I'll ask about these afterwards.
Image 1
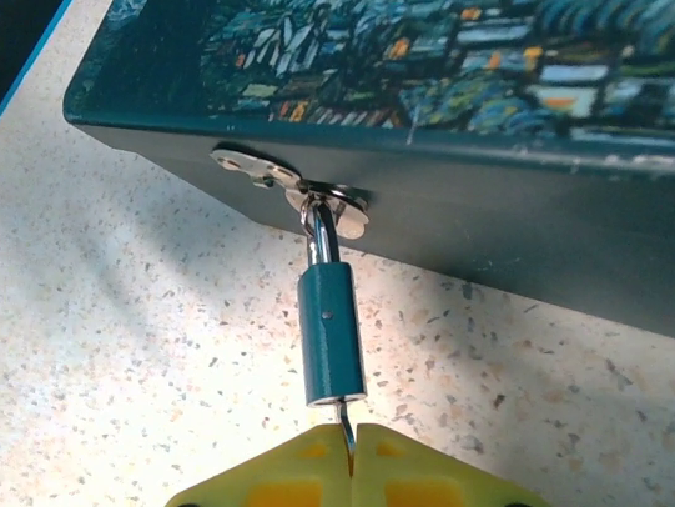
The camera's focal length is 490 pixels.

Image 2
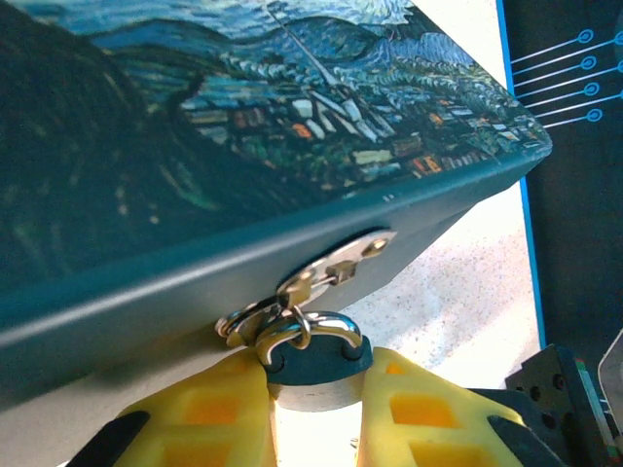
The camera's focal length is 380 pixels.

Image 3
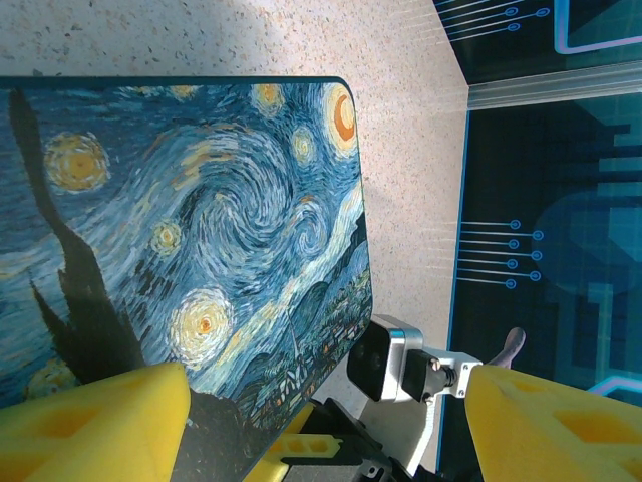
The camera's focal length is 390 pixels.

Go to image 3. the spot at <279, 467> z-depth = 0.159 m
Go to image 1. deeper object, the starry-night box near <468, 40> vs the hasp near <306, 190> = the hasp
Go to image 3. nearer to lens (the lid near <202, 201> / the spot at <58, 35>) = the lid near <202, 201>
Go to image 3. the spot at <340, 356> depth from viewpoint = 0.185 m
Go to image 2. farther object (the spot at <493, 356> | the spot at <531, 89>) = the spot at <531, 89>
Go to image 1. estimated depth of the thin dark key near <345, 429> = 0.086 m
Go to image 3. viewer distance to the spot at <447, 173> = 0.630 m
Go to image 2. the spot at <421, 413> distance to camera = 0.063 m
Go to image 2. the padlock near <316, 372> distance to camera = 0.074 m
